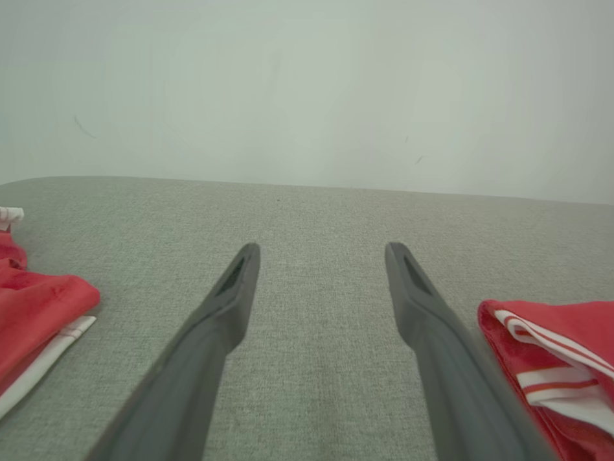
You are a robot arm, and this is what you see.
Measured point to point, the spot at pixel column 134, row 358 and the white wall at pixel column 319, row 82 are 43.4 cm apart.
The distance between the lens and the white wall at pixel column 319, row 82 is 47.1 cm.
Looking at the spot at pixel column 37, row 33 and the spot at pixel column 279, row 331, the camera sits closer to the spot at pixel column 279, row 331.
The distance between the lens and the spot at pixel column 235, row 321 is 8.2 cm.
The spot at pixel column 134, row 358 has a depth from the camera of 17.0 cm.
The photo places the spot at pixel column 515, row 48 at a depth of 45.6 cm.
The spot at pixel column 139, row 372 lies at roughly 16.4 cm from the camera.
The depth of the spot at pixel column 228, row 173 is 53.1 cm.
